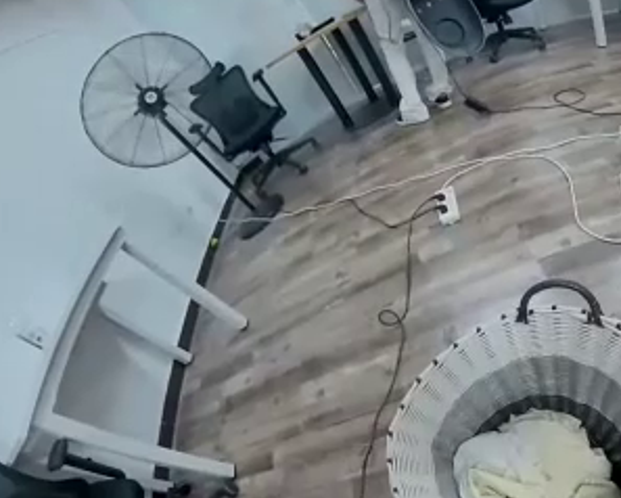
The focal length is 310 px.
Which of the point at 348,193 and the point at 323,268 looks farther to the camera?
the point at 348,193

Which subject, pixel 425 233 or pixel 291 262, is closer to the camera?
pixel 425 233

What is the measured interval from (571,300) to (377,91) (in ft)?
9.909

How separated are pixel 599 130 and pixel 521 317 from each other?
1.472 meters

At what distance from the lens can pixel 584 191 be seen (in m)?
0.969

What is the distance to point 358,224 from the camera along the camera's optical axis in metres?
1.665

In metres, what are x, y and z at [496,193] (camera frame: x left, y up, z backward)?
(-0.751, 0.281, -1.229)

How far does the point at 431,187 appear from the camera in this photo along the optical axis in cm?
152.4

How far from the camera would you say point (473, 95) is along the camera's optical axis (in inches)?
82.25

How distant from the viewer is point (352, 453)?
813 millimetres

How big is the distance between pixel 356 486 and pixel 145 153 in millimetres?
2323

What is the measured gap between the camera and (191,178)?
304.1 cm

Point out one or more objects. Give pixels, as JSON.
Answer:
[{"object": "cream garment", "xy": [538, 473]}, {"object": "basket", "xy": [421, 434]}, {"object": "standing fan", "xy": [143, 97]}]

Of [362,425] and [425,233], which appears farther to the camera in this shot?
[425,233]

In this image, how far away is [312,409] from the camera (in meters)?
1.030

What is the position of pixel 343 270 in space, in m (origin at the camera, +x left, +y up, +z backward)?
(-0.148, -0.095, -1.462)

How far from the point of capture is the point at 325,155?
271.8 centimetres

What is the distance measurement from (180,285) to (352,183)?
1155 millimetres
